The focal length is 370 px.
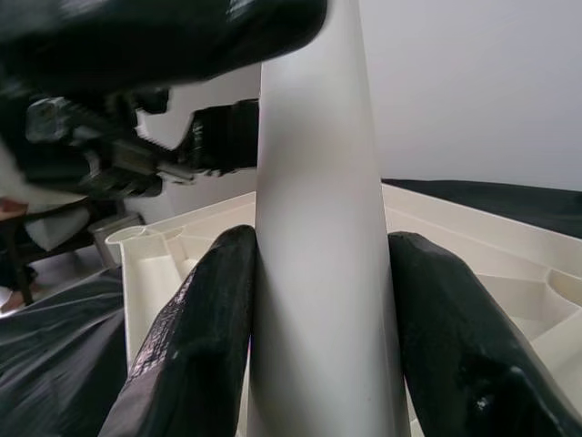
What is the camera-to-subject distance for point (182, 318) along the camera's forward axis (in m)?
0.061

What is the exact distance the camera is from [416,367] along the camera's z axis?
70 mm

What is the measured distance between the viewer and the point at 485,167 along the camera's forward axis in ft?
1.568

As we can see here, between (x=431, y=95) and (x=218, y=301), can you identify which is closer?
(x=218, y=301)

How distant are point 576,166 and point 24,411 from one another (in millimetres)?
561

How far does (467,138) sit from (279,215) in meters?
0.477

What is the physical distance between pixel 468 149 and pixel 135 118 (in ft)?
1.540

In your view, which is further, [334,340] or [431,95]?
[431,95]

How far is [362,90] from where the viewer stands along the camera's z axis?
9.8 centimetres

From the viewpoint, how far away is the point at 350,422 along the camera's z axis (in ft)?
0.223

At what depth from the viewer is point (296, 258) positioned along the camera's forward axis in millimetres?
79

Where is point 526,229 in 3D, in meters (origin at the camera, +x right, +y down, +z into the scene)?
(0.186, 0.013, 0.287)

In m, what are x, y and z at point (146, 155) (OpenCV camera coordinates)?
(-0.048, -0.019, 0.123)

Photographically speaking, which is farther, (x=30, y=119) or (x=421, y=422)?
(x=30, y=119)

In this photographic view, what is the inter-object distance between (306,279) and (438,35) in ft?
1.658

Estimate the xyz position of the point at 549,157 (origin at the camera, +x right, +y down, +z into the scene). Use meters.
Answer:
(0.297, -0.063, 0.417)

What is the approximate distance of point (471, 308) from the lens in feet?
0.199

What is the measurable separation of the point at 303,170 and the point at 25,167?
8.6 cm

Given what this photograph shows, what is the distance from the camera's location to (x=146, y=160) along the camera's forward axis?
0.123 m

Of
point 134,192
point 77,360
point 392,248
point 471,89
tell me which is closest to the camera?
point 392,248

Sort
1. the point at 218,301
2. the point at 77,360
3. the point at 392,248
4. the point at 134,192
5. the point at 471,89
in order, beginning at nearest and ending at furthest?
the point at 218,301, the point at 392,248, the point at 134,192, the point at 77,360, the point at 471,89

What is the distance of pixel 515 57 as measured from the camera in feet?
1.358

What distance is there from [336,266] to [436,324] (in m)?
0.022
